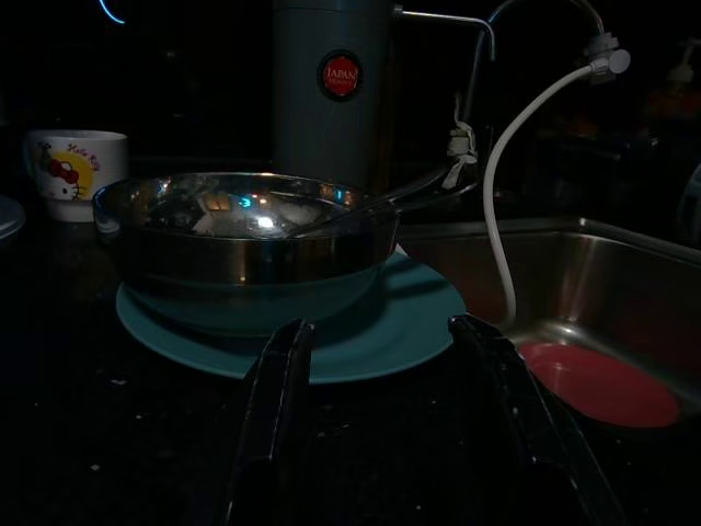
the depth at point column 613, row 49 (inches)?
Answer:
22.1 in
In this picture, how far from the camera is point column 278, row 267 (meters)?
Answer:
0.209 m
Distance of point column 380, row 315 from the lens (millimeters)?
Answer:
291 mm
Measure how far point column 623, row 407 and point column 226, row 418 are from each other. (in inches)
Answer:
25.4 in
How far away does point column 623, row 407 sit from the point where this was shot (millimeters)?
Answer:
578 mm
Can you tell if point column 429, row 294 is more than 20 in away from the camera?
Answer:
no
